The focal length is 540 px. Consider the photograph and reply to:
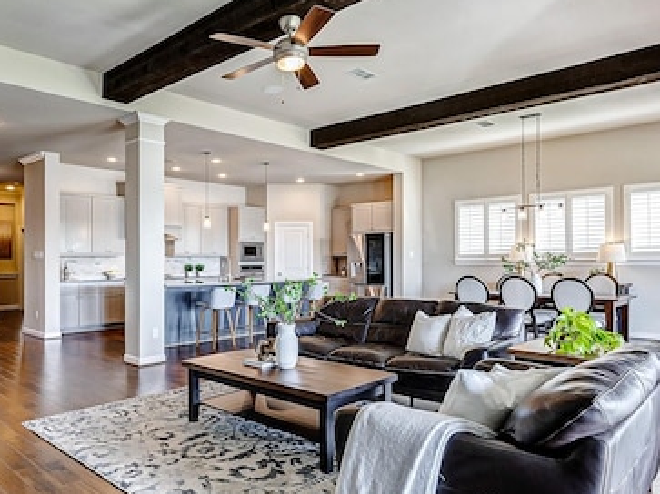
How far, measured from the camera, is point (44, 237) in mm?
7629

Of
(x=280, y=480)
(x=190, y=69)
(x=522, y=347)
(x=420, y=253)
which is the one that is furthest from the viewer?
(x=420, y=253)

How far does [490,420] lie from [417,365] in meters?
2.22

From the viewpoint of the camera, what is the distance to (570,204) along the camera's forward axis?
908 centimetres

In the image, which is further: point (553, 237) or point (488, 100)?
point (553, 237)

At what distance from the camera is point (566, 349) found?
3573mm

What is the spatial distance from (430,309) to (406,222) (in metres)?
5.18

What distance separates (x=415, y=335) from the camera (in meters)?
4.70

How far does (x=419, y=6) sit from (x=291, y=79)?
1.80 metres

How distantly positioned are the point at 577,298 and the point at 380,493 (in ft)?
18.4

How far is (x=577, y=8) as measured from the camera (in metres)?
4.43

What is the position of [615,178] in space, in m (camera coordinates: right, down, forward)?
(4.12, -0.99, 8.67)

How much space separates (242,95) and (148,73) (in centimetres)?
158

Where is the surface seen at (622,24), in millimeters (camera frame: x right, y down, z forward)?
(2330, -1799, 4831)

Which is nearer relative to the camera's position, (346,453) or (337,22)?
(346,453)

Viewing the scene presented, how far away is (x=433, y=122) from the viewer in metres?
7.01

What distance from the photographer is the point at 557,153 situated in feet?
30.2

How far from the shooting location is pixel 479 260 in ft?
32.3

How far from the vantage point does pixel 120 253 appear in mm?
9173

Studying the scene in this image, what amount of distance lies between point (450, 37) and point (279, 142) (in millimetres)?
3325

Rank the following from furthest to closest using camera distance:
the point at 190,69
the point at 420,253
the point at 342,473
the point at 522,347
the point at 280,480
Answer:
the point at 420,253, the point at 190,69, the point at 522,347, the point at 280,480, the point at 342,473

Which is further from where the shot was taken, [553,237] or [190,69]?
[553,237]

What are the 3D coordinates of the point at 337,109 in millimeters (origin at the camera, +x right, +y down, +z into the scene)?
(57, -1754, 7076)
